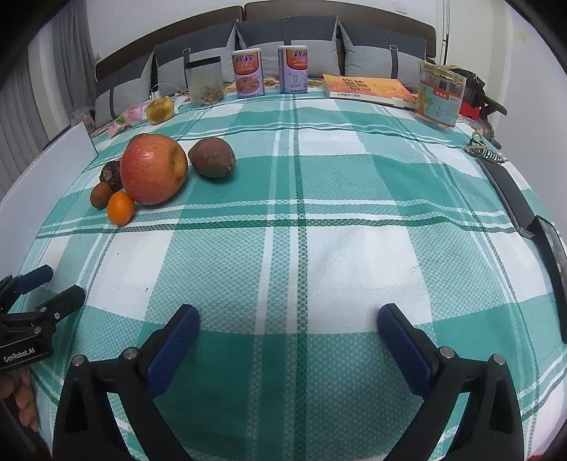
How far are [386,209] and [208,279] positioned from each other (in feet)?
0.466

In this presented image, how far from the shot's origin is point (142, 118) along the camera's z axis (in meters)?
0.391

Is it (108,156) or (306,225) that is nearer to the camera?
(306,225)

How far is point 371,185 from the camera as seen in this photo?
7.09 inches

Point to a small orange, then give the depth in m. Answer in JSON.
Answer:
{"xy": [121, 208], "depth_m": 0.156}

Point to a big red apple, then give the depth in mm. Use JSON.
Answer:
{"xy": [153, 168], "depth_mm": 146}

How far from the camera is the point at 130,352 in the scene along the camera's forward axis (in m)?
0.061

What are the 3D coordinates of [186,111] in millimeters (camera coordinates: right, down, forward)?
(-226, -300, 390)

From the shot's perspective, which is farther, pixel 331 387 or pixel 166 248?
pixel 166 248

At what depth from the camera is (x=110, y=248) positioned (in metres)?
0.151

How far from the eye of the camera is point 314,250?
14.1 cm

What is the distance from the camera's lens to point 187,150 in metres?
0.247

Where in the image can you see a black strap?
[510,191]

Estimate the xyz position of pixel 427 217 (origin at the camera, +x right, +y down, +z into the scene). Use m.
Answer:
(0.116, -0.022, 0.153)

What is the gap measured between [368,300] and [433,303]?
4.5 centimetres

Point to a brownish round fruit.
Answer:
(100,194)

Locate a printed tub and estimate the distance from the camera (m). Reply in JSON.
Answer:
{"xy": [440, 97], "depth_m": 0.246}

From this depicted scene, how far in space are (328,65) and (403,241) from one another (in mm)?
1273

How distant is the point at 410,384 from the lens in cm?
6.4

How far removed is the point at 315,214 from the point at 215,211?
79 millimetres

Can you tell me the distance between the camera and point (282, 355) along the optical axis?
10.0 cm
